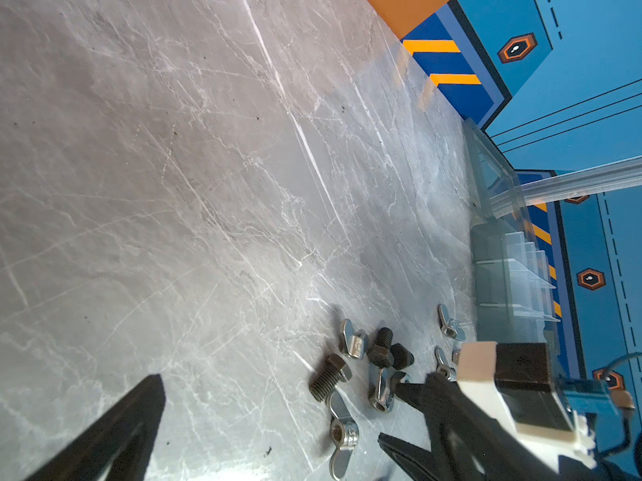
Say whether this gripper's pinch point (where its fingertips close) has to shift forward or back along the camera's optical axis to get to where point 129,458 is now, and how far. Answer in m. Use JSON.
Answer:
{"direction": "back", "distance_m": 0.018}

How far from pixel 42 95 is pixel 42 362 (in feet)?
0.417

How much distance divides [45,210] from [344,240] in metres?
0.223

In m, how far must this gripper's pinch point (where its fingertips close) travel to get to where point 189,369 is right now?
0.102

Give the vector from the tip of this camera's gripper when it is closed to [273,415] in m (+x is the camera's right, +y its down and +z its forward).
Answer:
(-0.025, 0.071, 0.103)

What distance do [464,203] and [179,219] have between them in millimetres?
483

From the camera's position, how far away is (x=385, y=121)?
0.360m

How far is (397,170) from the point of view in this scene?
1.193ft

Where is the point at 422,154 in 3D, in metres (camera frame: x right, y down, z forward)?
(0.149, -0.121, 0.420)

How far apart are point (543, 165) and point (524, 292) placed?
0.397m

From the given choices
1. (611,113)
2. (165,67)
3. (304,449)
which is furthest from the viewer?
(611,113)

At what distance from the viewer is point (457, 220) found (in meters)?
0.474

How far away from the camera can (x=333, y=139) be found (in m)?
0.283

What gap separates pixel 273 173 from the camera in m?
0.224

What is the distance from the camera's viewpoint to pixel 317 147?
265 millimetres

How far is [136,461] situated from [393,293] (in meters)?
0.281

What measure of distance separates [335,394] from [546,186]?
0.801 meters

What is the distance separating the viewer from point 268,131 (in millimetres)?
226

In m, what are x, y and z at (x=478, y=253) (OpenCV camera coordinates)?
(0.263, 0.019, 0.487)

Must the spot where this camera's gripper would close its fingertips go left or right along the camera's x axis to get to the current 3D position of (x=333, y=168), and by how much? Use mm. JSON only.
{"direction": "right", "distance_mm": 21}

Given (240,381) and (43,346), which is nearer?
(43,346)

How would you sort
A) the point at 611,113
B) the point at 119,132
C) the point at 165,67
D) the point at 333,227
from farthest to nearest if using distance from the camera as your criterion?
1. the point at 611,113
2. the point at 333,227
3. the point at 165,67
4. the point at 119,132

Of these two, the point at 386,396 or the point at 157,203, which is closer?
the point at 157,203

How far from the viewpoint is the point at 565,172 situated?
2.387ft

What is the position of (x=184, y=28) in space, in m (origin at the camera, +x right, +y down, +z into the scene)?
(-0.100, -0.145, 0.185)

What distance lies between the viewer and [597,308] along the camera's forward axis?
0.663 m
